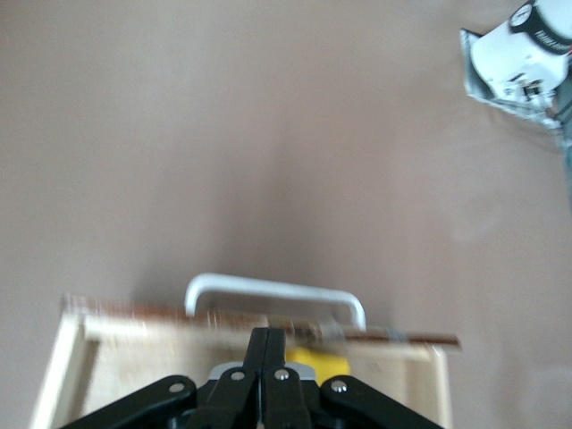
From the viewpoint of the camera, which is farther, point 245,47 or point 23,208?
point 245,47

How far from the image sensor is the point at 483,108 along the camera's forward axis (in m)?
0.705

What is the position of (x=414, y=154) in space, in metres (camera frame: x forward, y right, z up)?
(0.611, 0.222, 0.114)

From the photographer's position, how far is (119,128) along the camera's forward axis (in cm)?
46.2

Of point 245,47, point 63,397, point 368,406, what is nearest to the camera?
point 368,406

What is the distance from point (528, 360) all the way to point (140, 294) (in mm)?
596

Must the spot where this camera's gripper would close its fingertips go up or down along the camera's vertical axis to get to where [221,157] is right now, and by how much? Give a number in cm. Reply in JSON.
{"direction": "up", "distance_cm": 15.0}

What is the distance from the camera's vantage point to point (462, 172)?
0.631m

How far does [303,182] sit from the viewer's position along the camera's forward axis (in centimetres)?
53.0

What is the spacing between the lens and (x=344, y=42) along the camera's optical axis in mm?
636

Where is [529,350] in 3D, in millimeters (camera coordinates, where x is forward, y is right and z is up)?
(559, 392, -216)

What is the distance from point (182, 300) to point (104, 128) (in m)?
0.250

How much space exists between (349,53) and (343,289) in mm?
429

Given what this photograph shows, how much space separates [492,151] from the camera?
26.53 inches

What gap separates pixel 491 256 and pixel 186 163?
0.528 meters

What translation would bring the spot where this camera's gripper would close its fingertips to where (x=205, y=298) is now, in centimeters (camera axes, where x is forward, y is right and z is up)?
(25.9, -9.2, -3.6)

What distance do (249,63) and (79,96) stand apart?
0.829ft

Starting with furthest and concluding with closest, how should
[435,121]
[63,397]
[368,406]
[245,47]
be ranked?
[435,121] > [245,47] > [63,397] > [368,406]

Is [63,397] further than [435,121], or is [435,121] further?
[435,121]

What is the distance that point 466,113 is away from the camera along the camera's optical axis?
68.5 centimetres

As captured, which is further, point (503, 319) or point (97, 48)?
point (503, 319)

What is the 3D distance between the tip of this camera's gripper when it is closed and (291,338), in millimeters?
124

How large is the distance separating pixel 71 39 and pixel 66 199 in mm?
235

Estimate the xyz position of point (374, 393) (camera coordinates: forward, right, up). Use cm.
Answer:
(10.6, 2.6, -5.4)

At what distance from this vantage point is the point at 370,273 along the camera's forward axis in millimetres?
518

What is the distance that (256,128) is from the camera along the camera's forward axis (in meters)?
0.531

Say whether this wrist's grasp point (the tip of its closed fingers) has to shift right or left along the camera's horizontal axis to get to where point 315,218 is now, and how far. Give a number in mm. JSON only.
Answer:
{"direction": "right", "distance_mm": 51}
